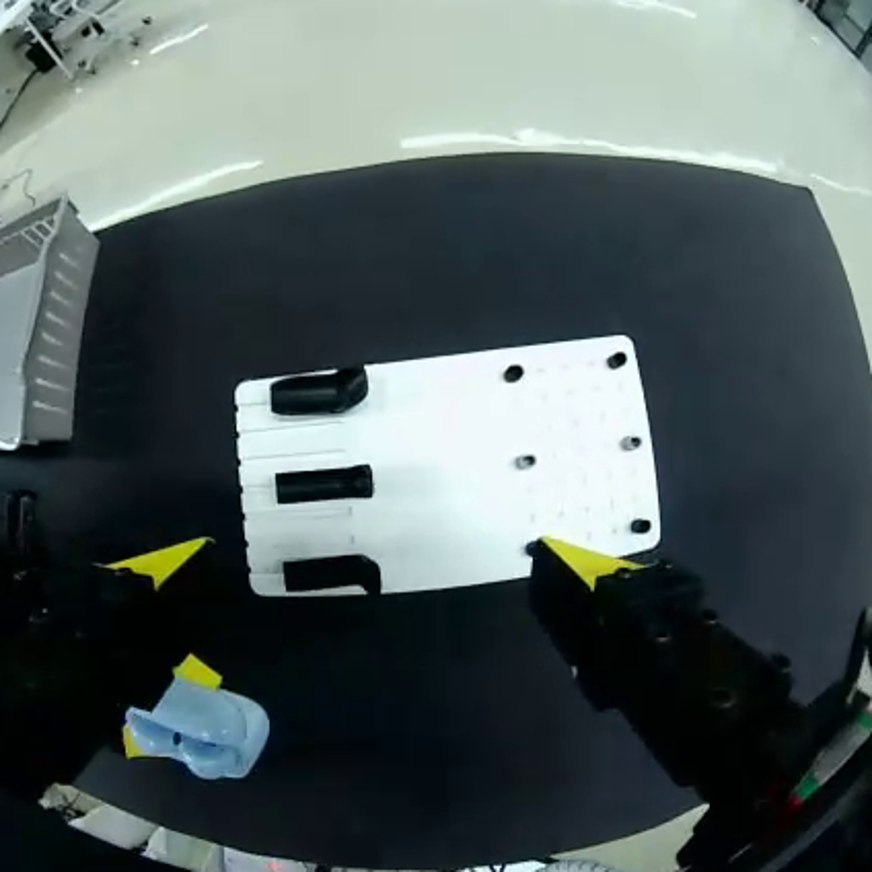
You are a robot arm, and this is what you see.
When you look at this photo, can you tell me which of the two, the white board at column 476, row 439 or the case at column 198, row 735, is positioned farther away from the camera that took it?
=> the white board
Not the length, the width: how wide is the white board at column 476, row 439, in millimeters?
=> about 159 mm
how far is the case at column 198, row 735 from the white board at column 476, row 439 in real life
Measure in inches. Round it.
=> about 9 in
